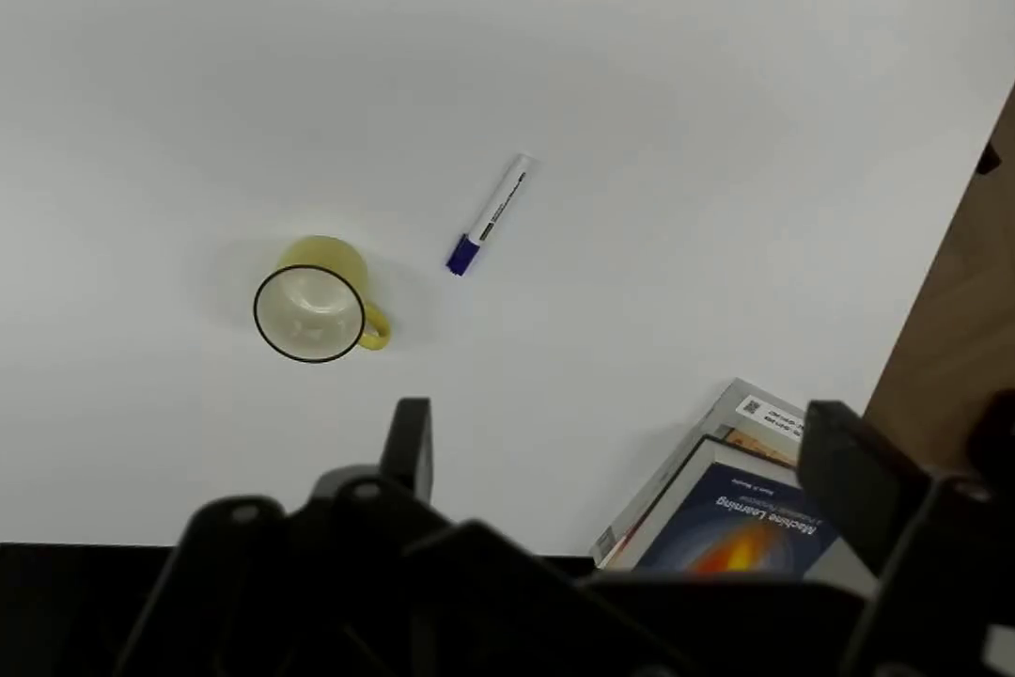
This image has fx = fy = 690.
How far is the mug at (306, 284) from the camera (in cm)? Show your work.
Actual size ≈ 11.1 cm
Opposite edges: (291, 244), (336, 358)
Size in the image = √((336 - 291)² + (358 - 244)²) = 123 px
Distance from the camera = focal length · actual size / size in the image = 690 · 11.1 / 123 = 62.3 cm
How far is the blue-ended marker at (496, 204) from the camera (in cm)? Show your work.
Actual size ≈ 13.1 cm
Opposite edges: (451, 271), (529, 157)
Size in the image = √((529 - 451)² + (271 - 157)²) = 138 px
Distance from the camera = focal length · actual size / size in the image = 690 · 13.1 / 138 = 65.5 cm
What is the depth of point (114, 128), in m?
0.593
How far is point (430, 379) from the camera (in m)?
0.750
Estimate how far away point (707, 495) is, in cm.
82.0
